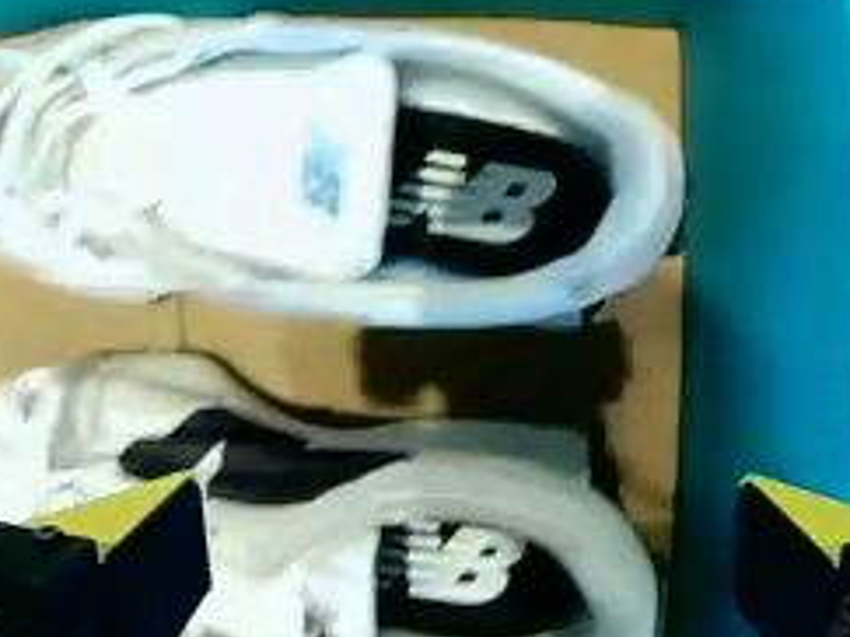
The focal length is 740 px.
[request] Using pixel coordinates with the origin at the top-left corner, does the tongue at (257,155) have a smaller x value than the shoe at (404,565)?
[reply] Yes.
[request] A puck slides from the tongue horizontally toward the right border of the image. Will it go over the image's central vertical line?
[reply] Yes.
